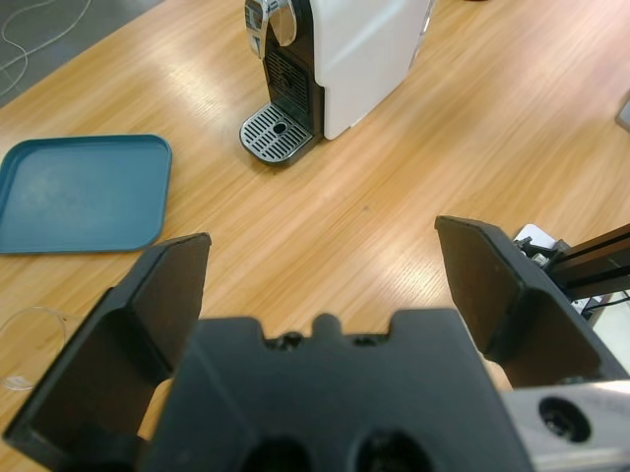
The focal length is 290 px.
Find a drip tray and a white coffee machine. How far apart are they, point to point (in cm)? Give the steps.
Drip tray: pixel (272, 137), depth ≈ 39.3 cm
White coffee machine: pixel (336, 56), depth ≈ 29.5 cm
Difference in the image plane ≈ 9.2 cm
Depth difference = 39.3 - 29.5 = 9.8 cm
Straight-line distance = √(difference in the image plane² + depth difference²) = √(9.2² + 9.8²) = 13.4 cm
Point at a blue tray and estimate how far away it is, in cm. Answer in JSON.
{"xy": [84, 194], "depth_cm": 38.8}
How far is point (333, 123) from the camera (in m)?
0.39
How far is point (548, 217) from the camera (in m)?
0.39
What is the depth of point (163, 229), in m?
0.38
